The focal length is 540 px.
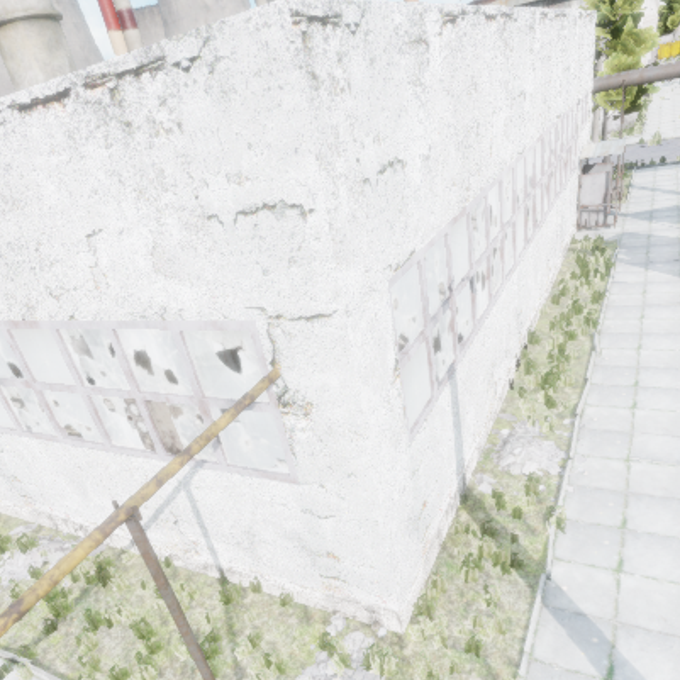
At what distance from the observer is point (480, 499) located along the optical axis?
34.1 feet

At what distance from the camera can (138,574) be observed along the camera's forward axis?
394 inches

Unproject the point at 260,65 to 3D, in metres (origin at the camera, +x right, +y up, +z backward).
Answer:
(-0.72, 2.37, -5.18)

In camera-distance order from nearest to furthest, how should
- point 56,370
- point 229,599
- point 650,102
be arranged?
point 229,599
point 56,370
point 650,102

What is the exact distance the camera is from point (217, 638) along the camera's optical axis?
26.9 ft

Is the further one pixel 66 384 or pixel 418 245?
pixel 66 384

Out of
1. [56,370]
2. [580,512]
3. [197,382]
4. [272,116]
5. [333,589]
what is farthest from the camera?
[56,370]

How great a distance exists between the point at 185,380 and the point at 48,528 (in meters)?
5.48

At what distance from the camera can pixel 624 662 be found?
6.95 meters

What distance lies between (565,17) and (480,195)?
1105 cm

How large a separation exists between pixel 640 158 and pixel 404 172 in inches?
1406

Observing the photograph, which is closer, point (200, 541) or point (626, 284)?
point (200, 541)

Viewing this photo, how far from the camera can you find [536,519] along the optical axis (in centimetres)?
966

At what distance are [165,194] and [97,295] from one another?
2.14 metres

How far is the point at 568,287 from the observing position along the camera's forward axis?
19.4 m

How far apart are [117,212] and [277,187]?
230 cm

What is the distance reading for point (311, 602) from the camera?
8.57 meters

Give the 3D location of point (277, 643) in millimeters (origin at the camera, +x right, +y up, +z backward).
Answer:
(-1012, -4871, -8039)

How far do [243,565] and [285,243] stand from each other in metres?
5.96

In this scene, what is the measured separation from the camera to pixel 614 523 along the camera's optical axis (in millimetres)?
9291

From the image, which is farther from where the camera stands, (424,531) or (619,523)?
(619,523)

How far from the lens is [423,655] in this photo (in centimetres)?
747

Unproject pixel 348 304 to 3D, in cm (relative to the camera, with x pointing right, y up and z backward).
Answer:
(7, 34, -595)
